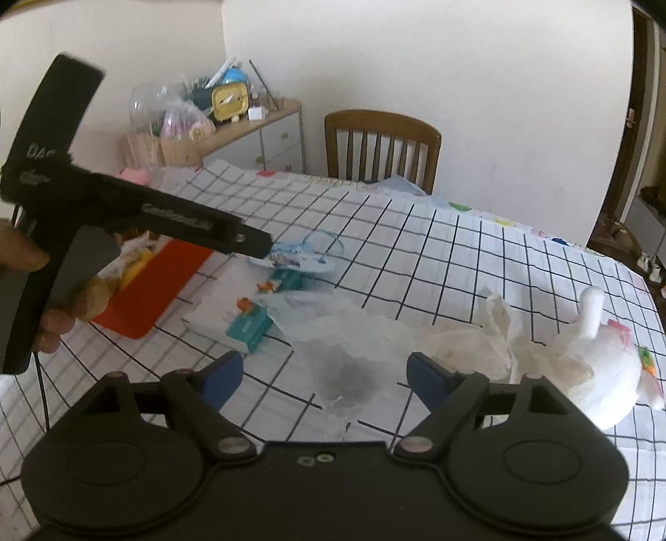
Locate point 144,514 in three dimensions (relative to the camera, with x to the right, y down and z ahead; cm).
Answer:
(-2.9, 3.7, 3.2)

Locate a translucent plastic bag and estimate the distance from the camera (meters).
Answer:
[345,361], 0.235 meters

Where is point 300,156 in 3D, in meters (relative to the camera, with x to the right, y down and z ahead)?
(-0.111, -0.534, 1.208)

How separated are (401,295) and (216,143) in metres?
0.70

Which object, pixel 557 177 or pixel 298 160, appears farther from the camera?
pixel 298 160

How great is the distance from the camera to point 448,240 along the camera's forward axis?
0.41m

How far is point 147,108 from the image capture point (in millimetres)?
681

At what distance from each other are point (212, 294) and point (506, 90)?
1.10 m

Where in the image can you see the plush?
(598, 369)

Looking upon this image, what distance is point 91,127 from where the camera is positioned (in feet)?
2.06

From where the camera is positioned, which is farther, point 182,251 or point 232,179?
point 232,179

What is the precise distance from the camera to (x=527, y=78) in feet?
2.32

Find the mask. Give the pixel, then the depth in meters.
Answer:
[299,257], 0.365 meters

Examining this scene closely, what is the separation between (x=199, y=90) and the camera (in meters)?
0.85

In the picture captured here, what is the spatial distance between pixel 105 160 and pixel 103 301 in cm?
87.5

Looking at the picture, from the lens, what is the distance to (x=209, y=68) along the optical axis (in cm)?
97.5

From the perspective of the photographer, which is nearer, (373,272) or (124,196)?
(124,196)

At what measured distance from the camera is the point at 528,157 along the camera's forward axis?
89.0 cm

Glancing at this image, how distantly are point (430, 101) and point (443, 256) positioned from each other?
844 millimetres

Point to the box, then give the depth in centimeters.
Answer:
(158, 286), 31.4 centimeters

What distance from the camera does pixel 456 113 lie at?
2.990 feet
